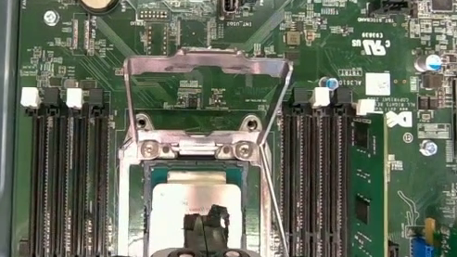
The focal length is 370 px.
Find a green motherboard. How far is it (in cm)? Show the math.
Position in the image: (374, 37)
Opposite edges: (17, 115), (453, 115)
Size in the image = 453 − 17 = 436 px
Actual size ≈ 22.5 cm
Distance = focal length × actual size ÷ size in the image = 370 × 22.5 ÷ 436 = 19.1 cm
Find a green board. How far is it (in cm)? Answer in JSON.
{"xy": [312, 19], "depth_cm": 19.1}
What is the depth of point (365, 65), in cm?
19.1
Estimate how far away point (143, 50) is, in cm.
18.8
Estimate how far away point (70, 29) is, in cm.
18.7
